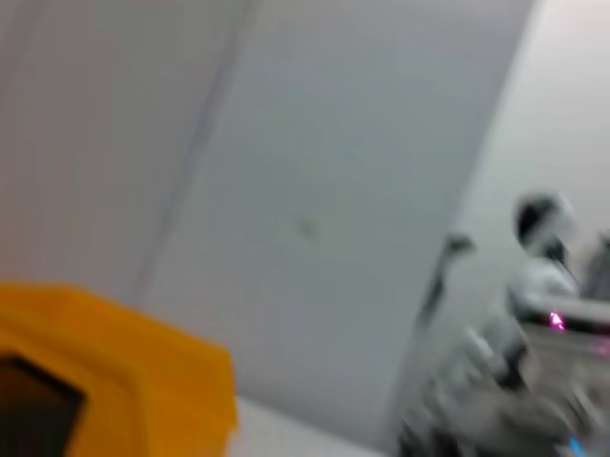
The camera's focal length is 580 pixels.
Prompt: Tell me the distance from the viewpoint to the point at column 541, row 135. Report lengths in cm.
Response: The depth is 240.0 cm.

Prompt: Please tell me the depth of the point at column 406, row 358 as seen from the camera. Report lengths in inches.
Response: Somewhere near 32.4 in.

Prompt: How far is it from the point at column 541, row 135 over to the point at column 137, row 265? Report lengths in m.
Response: Estimated: 2.116 m.

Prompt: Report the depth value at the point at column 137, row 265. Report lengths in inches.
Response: About 27.8 in.

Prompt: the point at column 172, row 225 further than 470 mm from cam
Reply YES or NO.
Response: YES

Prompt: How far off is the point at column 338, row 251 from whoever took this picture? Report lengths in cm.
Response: Estimated at 85.1 cm.

